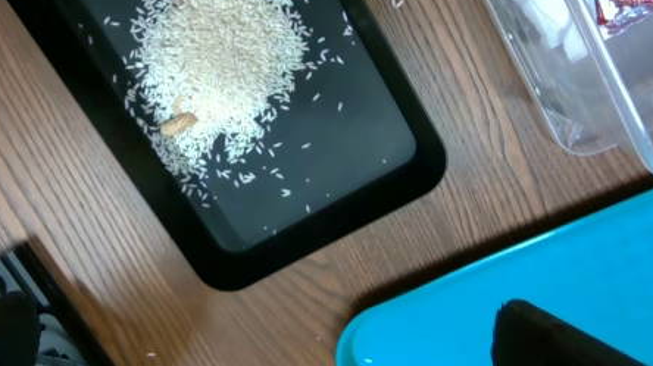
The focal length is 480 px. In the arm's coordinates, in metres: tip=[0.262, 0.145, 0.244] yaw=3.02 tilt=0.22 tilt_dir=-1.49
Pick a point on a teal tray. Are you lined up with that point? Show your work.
Teal tray: at (630, 272)
Going straight down, the gripper lands at: (282, 115)
Gap right in the picture ≈ 0.261 m
Gap up in the picture ≈ -0.111 m
Picture right, in the arm's axes = (cos(yaw), sin(yaw)) = (cos(3.02), sin(3.02)) = (-0.993, 0.121)
Picture up, in the arm's axes = (-sin(yaw), cos(yaw)) = (-0.121, -0.993)
Move = gap right · picture right + gap up · picture up = 0.261 · (-0.993, 0.121) + (-0.111) · (-0.121, -0.993) = (-0.246, 0.142) m
New position = tip + move = (0.262, 0.145) + (-0.246, 0.142) = (0.016, 0.287) m
Length of the move = √((-0.246)² + 0.142²) = 0.284 m
Lined up (within 0.02 m)? 0.284 ≥ 0.02, so no
